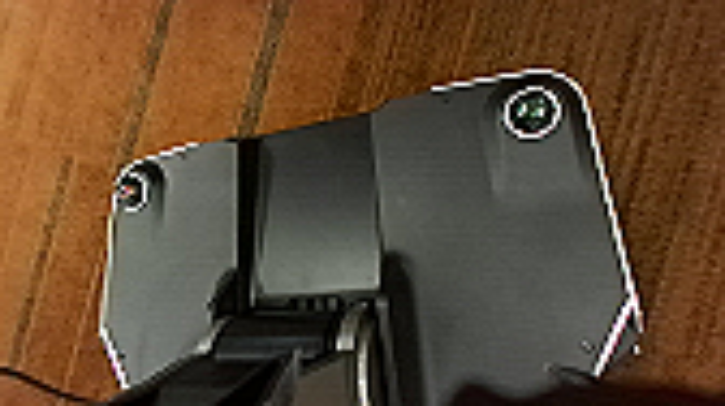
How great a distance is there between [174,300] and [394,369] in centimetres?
31.1

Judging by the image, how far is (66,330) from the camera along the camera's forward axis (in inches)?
37.38

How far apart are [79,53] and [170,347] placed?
779 millimetres

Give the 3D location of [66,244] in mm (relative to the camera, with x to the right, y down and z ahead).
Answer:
(-739, 104, 977)

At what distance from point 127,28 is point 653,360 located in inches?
45.88

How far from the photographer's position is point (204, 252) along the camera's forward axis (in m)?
0.509

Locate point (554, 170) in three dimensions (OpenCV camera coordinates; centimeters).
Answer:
(19.8, -3.3, 40.0)

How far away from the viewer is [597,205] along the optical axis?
38.8cm

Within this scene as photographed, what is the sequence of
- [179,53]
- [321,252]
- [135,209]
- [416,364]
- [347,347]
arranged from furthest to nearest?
1. [179,53]
2. [135,209]
3. [321,252]
4. [416,364]
5. [347,347]

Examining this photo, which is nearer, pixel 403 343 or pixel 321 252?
pixel 403 343

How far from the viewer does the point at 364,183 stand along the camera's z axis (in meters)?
0.487

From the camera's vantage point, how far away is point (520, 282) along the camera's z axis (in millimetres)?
395

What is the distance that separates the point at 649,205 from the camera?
1.986 feet

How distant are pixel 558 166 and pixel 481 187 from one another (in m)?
0.079

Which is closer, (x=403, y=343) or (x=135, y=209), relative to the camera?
(x=403, y=343)

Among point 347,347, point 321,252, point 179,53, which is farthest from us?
point 179,53

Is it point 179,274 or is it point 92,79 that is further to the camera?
point 92,79

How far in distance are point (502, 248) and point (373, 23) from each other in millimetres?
513

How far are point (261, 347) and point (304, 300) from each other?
4.95 inches

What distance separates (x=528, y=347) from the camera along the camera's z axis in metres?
0.382

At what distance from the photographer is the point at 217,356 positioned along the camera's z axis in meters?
0.349

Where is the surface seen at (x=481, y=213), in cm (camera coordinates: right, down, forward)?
(12.7, 1.2, 41.5)

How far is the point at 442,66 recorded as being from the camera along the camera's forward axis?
722 millimetres
